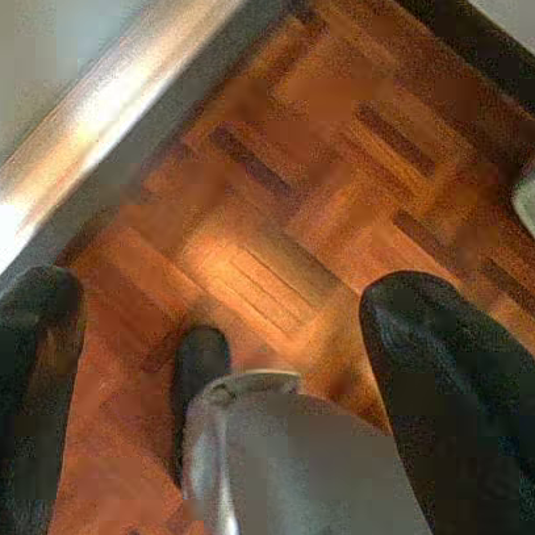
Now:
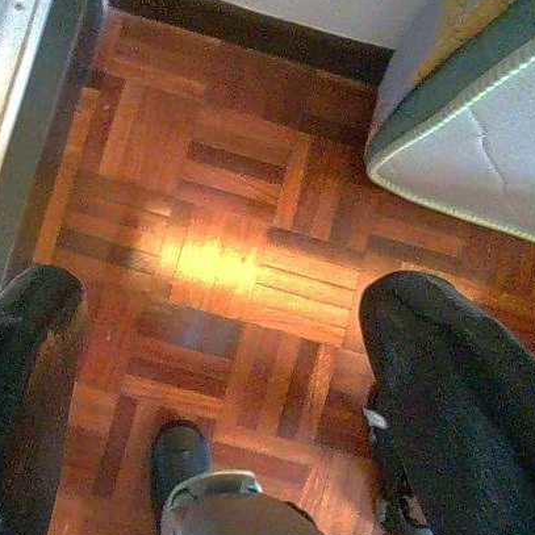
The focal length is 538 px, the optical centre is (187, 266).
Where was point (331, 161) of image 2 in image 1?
[481, 176]
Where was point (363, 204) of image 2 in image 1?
[492, 227]
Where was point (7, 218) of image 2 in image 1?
[193, 82]
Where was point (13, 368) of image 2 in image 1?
on the gripper
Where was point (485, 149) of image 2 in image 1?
out of view
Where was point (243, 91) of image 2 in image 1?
[428, 83]
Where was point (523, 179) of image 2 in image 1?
out of view
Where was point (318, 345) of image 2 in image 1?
hidden
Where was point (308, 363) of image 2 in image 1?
hidden
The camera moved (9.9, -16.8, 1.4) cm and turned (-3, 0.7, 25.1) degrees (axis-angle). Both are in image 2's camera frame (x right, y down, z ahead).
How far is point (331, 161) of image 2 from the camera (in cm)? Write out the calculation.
Match in image 1: (481, 176)
Lens distortion: small
Without the rotation = (481, 176) rotated by (3, -0.7, -25.1) degrees = (405, 32)
Shift in y = 32 - 161 = -129 px
Pixels from centre = 32 - 266 = -234 px
Depth = (focal length * move down - pixels from centre * move ahead) / shift = (538 * (-16.8) - (-234) * 1.4) / (-129) = (-9038.4 - (-327.6)) / (-129) = -8710.8 / (-129) = 67.5 cm
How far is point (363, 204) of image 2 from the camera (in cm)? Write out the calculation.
Match in image 1: (492, 227)
Lens distortion: small
Without the rotation = (492, 227) rotated by (3, -0.7, -25.1) degrees = (435, 75)
Shift in y = 75 - 204 = -129 px
Pixels from centre = 75 - 266 = -191 px
Depth = (focal length * move down - pixels from centre * move ahead) / shift = (538 * (-16.8) - (-191) * 1.4) / (-129) = (-9038.4 - (-267.4)) / (-129) = -8771 / (-129) = 68.0 cm
